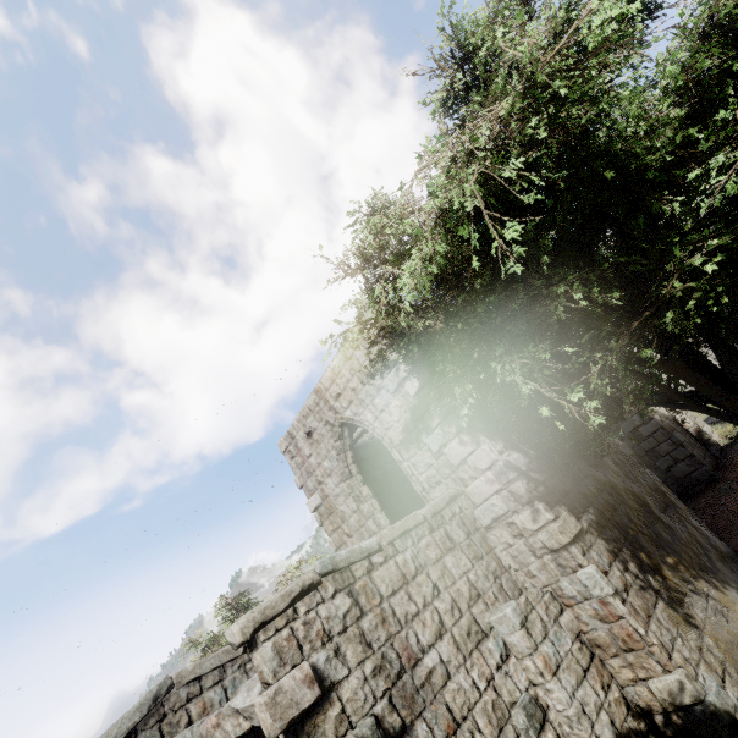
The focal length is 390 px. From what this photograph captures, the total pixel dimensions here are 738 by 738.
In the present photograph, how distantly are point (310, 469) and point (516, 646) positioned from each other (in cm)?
685

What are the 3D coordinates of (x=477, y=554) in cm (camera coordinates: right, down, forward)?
(198, 340, 715)

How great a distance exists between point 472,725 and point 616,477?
21.7 feet

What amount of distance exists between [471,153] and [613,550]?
7184mm

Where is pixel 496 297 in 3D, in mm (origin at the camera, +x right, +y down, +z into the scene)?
(1807, -1007, 5589)

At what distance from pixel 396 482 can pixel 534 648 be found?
777 centimetres

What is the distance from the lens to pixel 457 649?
565 cm

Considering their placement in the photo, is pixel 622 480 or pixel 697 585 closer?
pixel 697 585

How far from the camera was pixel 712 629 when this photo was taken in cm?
695

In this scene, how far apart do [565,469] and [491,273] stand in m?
4.66

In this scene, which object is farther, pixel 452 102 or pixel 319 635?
pixel 452 102

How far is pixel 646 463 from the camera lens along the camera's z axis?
14.8 m

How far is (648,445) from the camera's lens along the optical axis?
48.3ft

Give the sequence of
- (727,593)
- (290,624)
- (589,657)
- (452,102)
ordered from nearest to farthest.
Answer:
(290,624)
(589,657)
(452,102)
(727,593)

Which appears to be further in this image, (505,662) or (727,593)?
(727,593)

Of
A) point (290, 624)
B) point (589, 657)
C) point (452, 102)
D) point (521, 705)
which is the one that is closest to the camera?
point (290, 624)

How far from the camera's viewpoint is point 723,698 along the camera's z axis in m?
5.75

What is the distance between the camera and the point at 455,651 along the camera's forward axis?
221 inches

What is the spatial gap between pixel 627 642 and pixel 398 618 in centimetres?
374

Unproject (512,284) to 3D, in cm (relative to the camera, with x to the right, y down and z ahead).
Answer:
(231, -136, 637)

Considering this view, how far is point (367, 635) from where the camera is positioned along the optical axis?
16.8 feet

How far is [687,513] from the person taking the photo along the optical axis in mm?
9950

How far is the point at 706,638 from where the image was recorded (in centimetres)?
668
